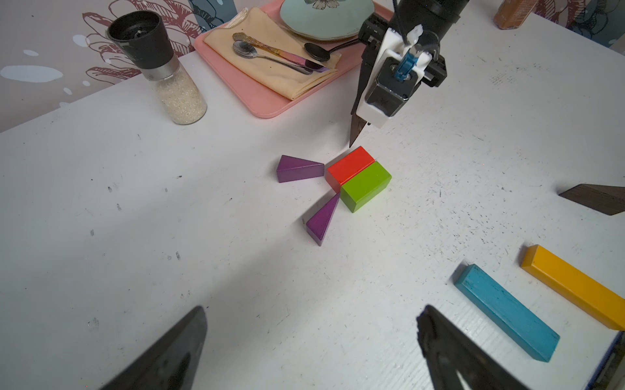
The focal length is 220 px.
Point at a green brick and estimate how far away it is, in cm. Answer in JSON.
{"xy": [369, 182], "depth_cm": 27.5}
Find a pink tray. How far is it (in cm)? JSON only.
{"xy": [265, 102], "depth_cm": 37.6}
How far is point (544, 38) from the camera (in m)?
0.444
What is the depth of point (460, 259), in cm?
26.1
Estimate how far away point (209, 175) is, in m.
0.320
